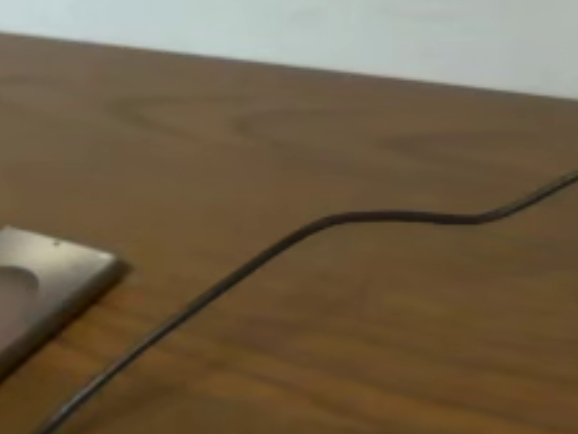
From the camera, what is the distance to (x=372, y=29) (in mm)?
611

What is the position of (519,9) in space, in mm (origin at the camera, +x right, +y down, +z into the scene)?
(162, -145, 568)

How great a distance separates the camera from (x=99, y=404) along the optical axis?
0.346 metres

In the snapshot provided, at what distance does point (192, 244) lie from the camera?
0.440 meters

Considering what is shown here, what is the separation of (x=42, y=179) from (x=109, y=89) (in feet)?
0.428

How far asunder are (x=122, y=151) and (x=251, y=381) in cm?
22.5

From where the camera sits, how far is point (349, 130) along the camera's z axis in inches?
21.55

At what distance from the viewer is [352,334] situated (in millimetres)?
374

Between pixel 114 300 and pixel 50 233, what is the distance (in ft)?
0.245

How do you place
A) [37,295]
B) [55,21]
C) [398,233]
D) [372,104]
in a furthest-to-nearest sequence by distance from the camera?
[55,21], [372,104], [398,233], [37,295]

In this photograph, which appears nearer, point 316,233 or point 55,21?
point 316,233

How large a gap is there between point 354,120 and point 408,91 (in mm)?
64

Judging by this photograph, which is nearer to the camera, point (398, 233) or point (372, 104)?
point (398, 233)

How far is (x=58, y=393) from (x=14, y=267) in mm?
88

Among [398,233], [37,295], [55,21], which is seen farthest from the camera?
[55,21]

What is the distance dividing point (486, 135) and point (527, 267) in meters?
0.146

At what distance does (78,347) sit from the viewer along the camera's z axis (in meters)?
0.376

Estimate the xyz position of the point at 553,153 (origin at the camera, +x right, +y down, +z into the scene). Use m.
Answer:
(0.167, -0.040, 0.512)

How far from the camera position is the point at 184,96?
598 millimetres

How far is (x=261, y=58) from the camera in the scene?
65.4 cm

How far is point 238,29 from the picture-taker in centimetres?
64.8

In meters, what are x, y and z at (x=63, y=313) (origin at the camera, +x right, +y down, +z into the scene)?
(-0.099, 0.043, 0.387)
